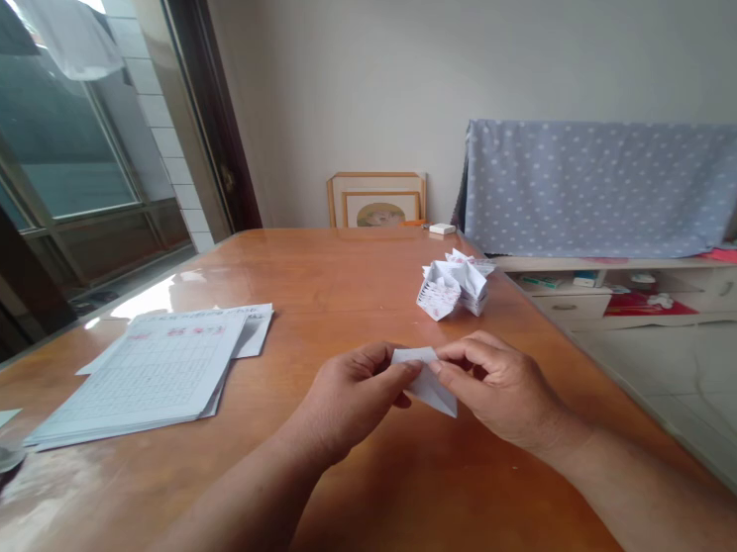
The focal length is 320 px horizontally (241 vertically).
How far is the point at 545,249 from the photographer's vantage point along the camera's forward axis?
1.50 m

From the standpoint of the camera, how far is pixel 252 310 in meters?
0.59

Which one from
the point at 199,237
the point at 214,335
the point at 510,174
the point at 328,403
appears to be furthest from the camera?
the point at 199,237

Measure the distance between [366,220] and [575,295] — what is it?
1.17m

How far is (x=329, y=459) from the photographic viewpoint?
0.23m

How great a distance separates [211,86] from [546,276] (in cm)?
180.5

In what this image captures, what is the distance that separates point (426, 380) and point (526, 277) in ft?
5.09

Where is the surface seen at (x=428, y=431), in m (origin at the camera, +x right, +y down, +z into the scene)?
(0.066, 0.215, 0.337)

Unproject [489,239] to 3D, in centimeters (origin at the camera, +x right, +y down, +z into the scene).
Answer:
(59.8, -23.7, 146.5)

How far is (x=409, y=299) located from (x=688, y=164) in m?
1.70

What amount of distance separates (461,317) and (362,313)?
0.18 metres

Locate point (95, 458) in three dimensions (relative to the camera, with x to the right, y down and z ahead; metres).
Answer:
(-0.255, 0.230, 0.355)

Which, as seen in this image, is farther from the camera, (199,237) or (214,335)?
(199,237)

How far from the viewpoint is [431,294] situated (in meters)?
0.53

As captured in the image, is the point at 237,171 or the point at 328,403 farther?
the point at 237,171

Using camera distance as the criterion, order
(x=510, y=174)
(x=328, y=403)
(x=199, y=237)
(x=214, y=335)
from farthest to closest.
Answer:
(x=199, y=237) → (x=510, y=174) → (x=214, y=335) → (x=328, y=403)

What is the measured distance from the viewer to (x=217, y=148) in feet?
4.10

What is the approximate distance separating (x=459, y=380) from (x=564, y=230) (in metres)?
1.55

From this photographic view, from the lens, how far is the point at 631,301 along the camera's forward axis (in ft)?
5.74

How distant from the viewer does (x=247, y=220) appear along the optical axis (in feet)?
4.97

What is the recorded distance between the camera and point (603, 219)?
1.42 metres

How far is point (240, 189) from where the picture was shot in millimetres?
1409
